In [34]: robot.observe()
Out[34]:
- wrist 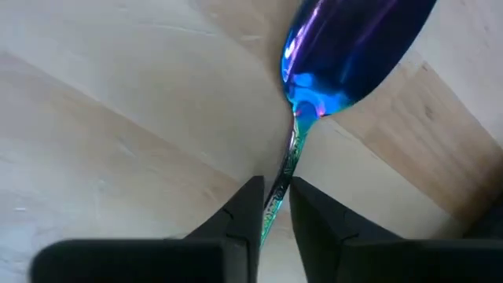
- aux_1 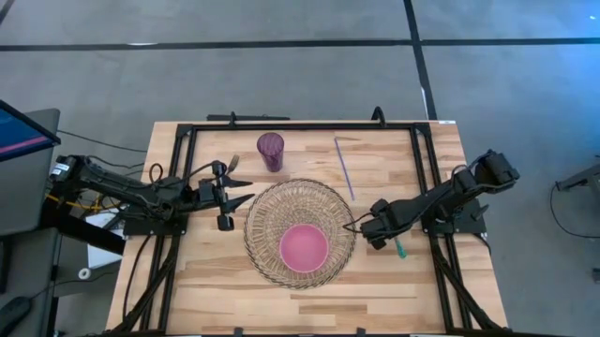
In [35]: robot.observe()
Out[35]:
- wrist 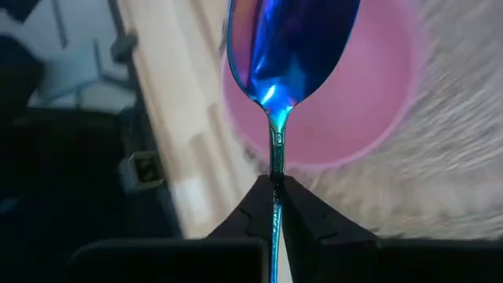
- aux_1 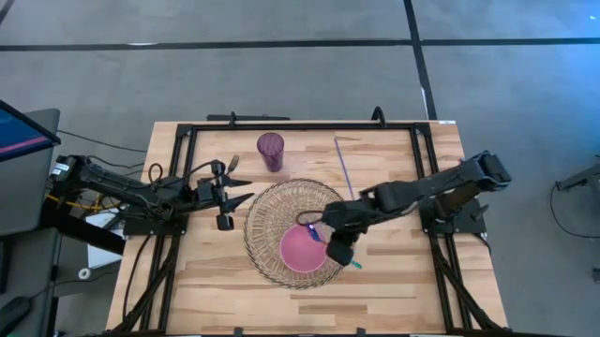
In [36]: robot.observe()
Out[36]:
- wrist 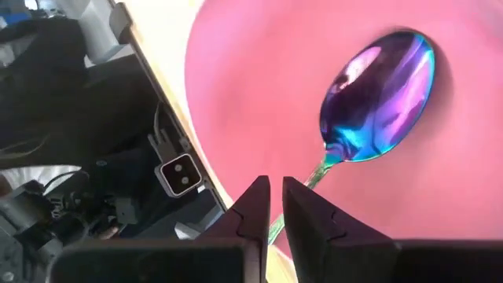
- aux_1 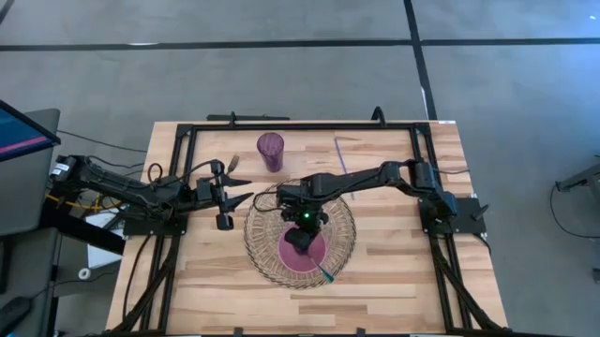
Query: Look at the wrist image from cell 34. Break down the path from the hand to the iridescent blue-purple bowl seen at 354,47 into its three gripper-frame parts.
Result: 2.7 centimetres to the right, 5.6 centimetres up, 0.3 centimetres forward
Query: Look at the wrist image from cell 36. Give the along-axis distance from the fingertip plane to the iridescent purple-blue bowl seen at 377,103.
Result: ~1.6 centimetres
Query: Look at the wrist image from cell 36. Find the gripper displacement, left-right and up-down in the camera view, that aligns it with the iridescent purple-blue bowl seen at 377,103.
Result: 4.5 centimetres to the right, 3.3 centimetres up
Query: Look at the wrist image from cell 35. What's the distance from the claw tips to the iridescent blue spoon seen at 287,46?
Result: ~5.6 centimetres
